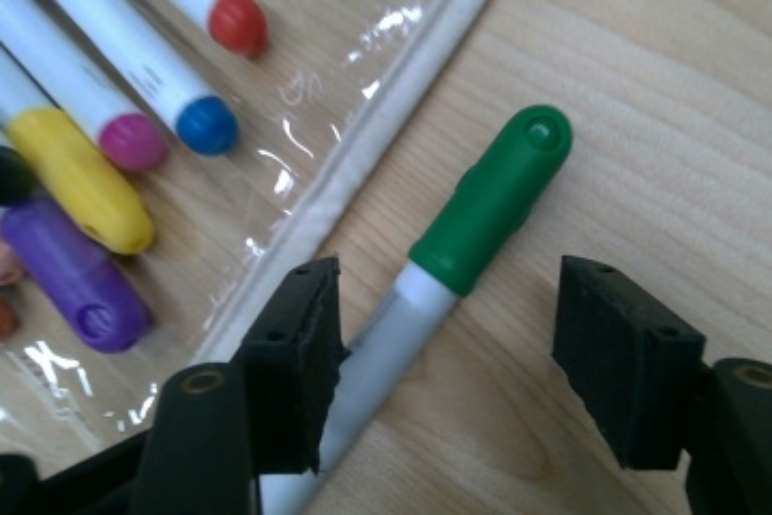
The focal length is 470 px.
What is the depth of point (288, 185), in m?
0.126
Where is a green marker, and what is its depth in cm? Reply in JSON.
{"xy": [502, 185], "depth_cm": 10.3}
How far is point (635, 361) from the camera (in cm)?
6.7
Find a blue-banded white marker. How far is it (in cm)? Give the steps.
Position in the image: (170, 86)
Endpoints: (133, 84), (170, 48)
Size in pixels = √((170 − 133)² + (84 − 48)²) = 52 px
True size ≈ 1.3 cm
Distance from the camera = focal length × true size / size in pixels = 470 × 1.3 / 52 = 11.8 cm
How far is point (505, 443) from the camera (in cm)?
11.0
